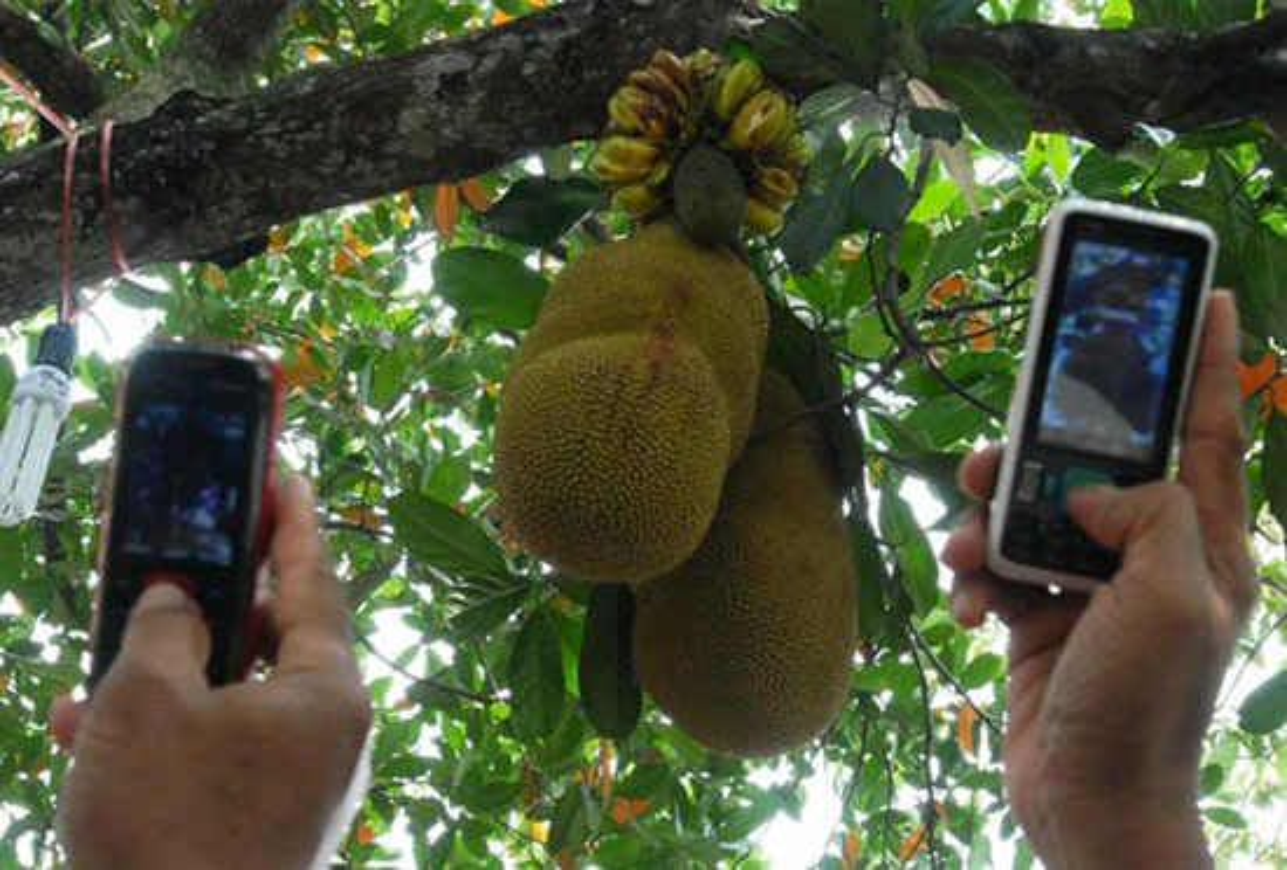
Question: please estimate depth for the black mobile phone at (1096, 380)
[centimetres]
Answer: roughly 71.9 centimetres

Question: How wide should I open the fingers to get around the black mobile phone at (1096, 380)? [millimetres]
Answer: roughly 47 millimetres

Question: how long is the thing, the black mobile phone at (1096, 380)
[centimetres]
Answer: roughly 11.0 centimetres

